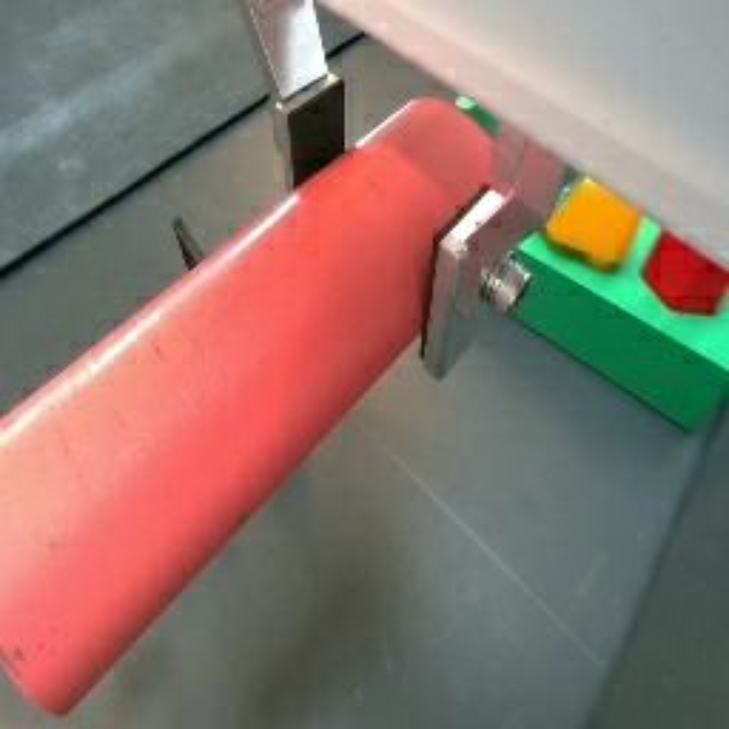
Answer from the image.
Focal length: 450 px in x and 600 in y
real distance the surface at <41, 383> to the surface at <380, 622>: 291mm.
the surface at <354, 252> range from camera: 123mm.
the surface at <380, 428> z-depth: 310mm.
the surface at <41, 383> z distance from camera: 341mm.
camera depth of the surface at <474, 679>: 235mm.
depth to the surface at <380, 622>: 251mm.
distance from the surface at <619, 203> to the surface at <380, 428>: 184mm.
